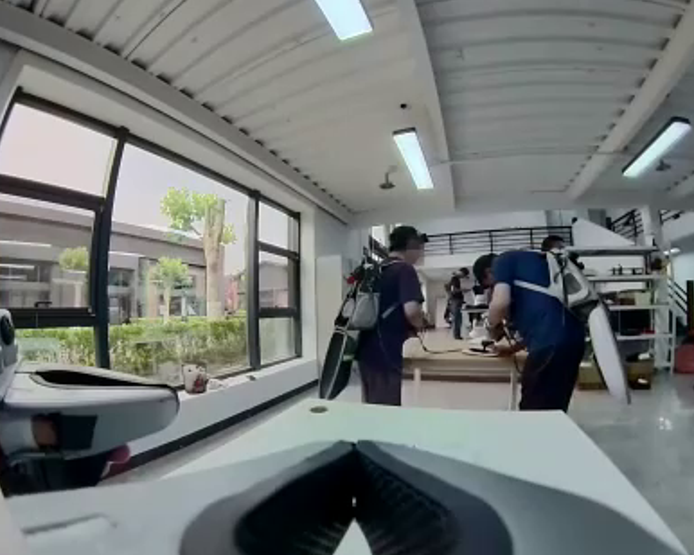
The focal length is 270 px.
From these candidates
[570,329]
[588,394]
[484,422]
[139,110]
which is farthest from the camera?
[588,394]

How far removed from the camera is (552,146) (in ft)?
8.54

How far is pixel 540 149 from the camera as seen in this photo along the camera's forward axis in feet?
8.91

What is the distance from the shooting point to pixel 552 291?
3.340ft

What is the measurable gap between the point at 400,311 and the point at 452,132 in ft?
7.54

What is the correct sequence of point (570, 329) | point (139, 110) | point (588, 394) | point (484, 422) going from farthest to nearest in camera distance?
point (588, 394), point (139, 110), point (570, 329), point (484, 422)

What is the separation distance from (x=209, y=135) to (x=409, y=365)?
2.64 meters

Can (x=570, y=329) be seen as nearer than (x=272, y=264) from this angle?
Yes

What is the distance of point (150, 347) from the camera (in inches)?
81.74

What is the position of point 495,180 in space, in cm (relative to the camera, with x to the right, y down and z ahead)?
(216.7, -147.9, 363.2)

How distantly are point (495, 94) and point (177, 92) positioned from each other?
2.71 meters

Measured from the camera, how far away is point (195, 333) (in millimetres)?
2539

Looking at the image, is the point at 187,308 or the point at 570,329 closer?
the point at 570,329

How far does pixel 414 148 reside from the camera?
237.2 centimetres

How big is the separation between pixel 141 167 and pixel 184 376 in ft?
6.35

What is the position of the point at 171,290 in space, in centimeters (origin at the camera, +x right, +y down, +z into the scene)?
(-168.4, 8.9, 235.6)

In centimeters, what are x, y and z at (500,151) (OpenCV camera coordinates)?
(183.9, -157.1, 291.0)

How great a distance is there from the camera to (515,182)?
3.61 m

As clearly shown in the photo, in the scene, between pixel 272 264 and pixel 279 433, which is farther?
pixel 272 264

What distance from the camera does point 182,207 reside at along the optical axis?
249.1cm

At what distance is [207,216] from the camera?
2.78m

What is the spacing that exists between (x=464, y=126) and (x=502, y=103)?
1.561ft

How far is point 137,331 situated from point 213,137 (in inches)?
74.79
